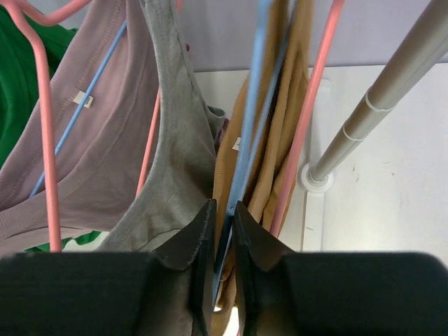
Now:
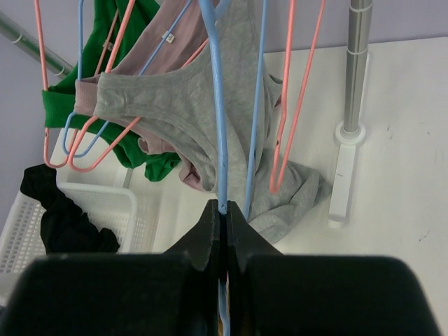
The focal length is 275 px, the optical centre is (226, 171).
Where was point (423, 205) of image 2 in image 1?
hidden
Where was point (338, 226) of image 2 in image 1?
hidden
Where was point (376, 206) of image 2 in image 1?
hidden
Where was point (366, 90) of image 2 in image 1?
[328, 124]
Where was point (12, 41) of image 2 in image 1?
out of view
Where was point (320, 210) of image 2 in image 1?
hidden
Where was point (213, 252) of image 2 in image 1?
on the gripper
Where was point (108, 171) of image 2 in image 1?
hidden
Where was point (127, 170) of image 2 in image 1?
hidden
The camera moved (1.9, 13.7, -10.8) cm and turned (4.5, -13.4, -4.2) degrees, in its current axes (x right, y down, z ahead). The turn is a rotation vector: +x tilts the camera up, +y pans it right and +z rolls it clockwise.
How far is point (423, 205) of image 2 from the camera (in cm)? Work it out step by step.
In image 1: hidden, so can't triangulate
Estimated depth ≈ 46.9 cm
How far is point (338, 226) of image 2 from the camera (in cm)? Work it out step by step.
In image 1: hidden, so can't triangulate
Estimated depth ≈ 49.1 cm
